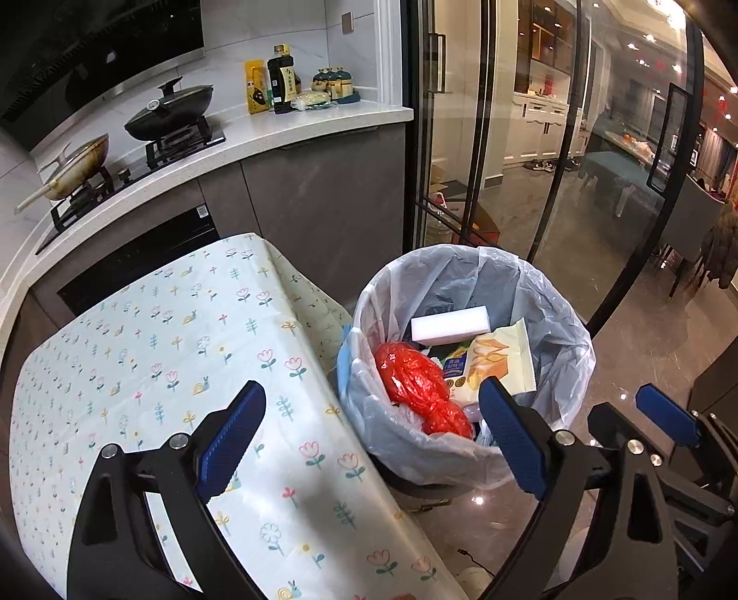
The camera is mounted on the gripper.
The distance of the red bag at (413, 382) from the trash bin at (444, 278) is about 13.9 centimetres.
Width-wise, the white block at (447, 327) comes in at 3.9 centimetres.
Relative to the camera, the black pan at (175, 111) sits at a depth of 53.0 centimetres.
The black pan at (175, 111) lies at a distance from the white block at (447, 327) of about 88.5 centimetres.
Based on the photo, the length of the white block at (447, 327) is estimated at 10.0 centimetres.
